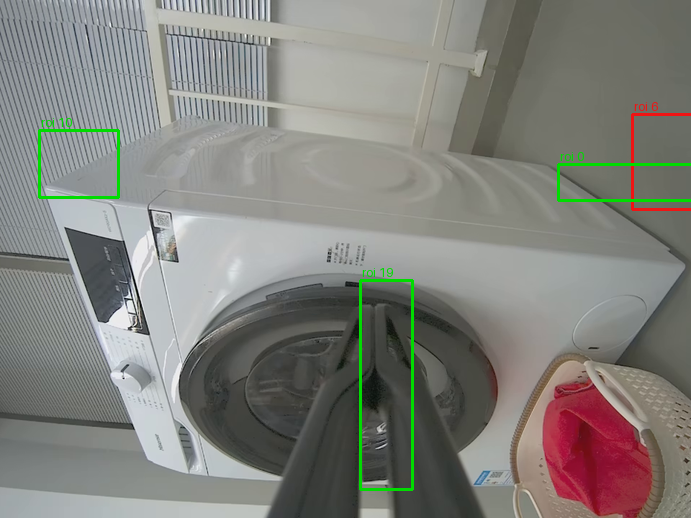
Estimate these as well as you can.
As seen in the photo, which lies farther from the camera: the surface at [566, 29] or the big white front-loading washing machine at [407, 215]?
the surface at [566, 29]
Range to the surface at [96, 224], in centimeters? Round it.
~43 cm
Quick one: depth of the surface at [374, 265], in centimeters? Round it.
~44 cm
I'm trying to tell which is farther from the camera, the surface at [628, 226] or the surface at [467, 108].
the surface at [467, 108]
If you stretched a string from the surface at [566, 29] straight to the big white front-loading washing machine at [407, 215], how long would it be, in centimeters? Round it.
~75 cm
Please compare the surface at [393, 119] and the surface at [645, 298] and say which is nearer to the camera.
the surface at [645, 298]
